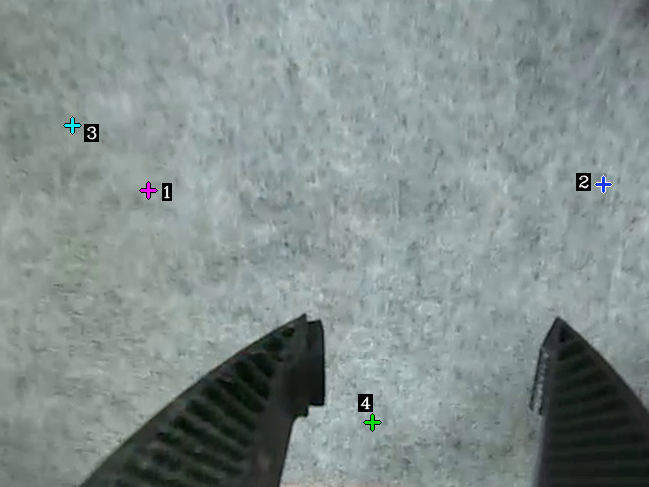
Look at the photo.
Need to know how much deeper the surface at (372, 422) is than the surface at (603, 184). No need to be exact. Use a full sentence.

The distance from the camera to the surface at (372, 422) exceeds that to the surface at (603, 184) by 0.04 metres.

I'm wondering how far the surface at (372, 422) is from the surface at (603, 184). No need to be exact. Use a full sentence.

The 3D distance between the surface at (603, 184) and the surface at (372, 422) comes to 0.11 metres.

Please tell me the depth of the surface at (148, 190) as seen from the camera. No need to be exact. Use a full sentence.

The range from the camera to the surface at (148, 190) is 0.20 metres.

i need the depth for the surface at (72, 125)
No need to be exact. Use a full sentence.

The distance from the camera to the surface at (72, 125) is 0.19 metres.

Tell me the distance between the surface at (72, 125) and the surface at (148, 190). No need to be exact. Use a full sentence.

A straight line from the surface at (72, 125) to the surface at (148, 190) would be 0.03 metres long.

